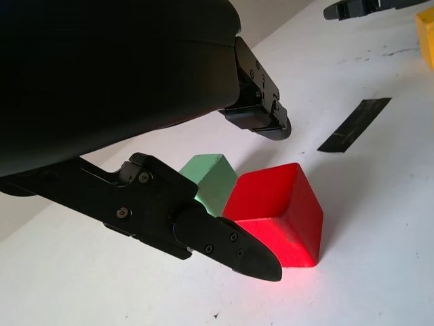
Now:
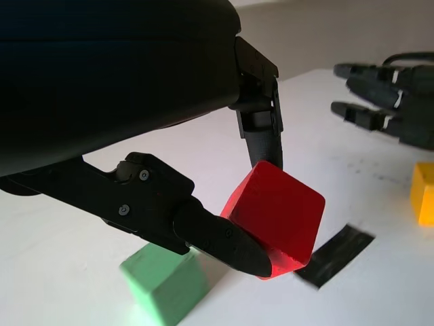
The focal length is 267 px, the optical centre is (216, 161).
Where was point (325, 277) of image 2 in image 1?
[348, 142]
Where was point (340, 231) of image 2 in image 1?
[357, 107]
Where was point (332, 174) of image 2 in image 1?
[342, 70]
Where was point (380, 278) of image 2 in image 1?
[401, 124]
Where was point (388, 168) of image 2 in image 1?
[397, 44]
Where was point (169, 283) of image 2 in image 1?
[208, 178]
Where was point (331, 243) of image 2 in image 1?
[350, 118]
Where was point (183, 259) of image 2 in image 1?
[215, 158]
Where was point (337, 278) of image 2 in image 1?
[360, 139]
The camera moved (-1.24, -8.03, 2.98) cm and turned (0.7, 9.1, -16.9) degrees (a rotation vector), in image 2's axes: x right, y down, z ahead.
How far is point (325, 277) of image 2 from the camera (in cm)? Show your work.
In image 1: (348, 142)
Lens distortion: small
Without the rotation = (348, 142) rotated by (-0.7, -9.1, 16.9) degrees = (299, 177)
Disparity in y = 177 - 277 = -100 px
Pixels from centre = 177 - 161 = 16 px
Depth = (focal length × move down - pixels from centre × move ahead) / disparity = (267 × (-8.03) - 16 × 2.98) / (-100) = (-2144.01 - 47.68) / (-100) = -2191.69 / (-100) = 21.9 cm
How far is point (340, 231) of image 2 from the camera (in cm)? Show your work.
In image 1: (357, 107)
Lens distortion: small
Without the rotation = (357, 107) rotated by (-0.7, -9.1, 16.9) degrees = (315, 148)
Disparity in y = 148 - 231 = -83 px
Pixels from centre = 148 - 161 = -13 px
Depth = (focal length × move down - pixels from centre × move ahead) / disparity = (267 × (-8.03) - (-13) × 2.98) / (-83) = (-2144.01 - (-38.74)) / (-83) = -2105.27 / (-83) = 25.4 cm
